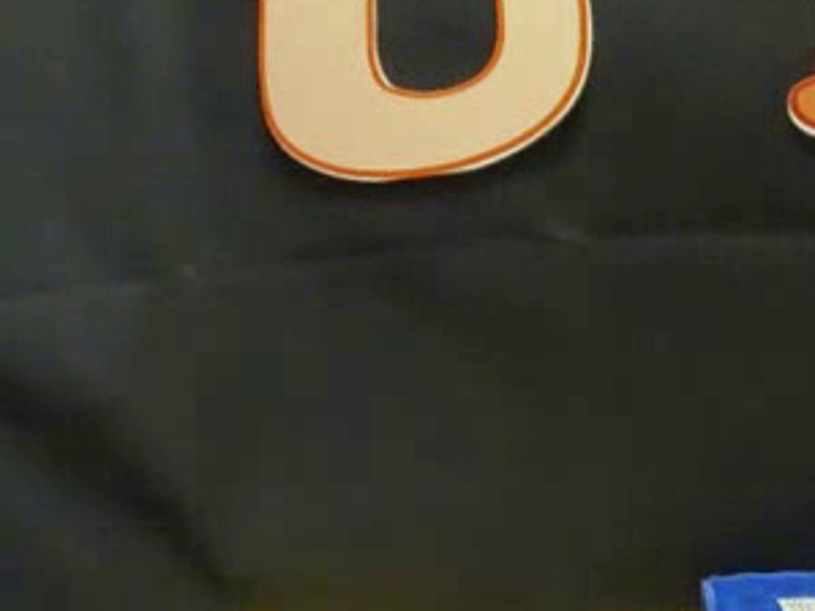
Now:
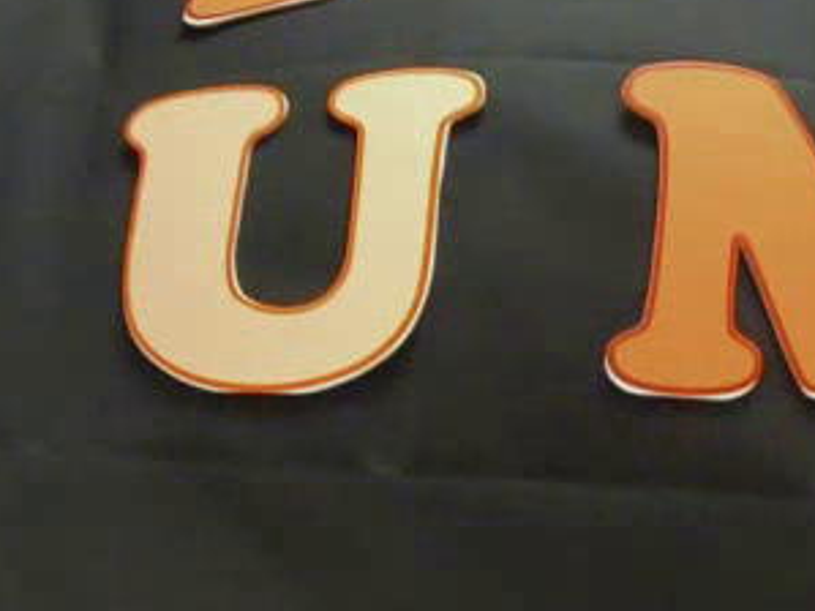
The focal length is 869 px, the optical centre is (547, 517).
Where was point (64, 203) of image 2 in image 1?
[182, 39]
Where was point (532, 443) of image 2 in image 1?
[720, 201]
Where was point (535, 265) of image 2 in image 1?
[699, 28]
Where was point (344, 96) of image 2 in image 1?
out of view
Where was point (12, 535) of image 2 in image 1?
[179, 364]
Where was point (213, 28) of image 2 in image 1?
out of view
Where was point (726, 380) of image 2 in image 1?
out of view
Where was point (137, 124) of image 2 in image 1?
out of view
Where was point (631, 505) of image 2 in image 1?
out of view
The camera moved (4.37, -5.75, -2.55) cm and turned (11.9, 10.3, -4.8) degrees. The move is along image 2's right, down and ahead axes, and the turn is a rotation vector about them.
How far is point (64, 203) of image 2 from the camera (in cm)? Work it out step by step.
Match in image 1: (182, 39)
Lens distortion: too large to triangulate
Depth by eye ≈ 63.4 cm
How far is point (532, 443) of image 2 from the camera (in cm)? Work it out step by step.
Match in image 1: (720, 201)
Lens distortion: too large to triangulate
Depth by eye ≈ 64.9 cm
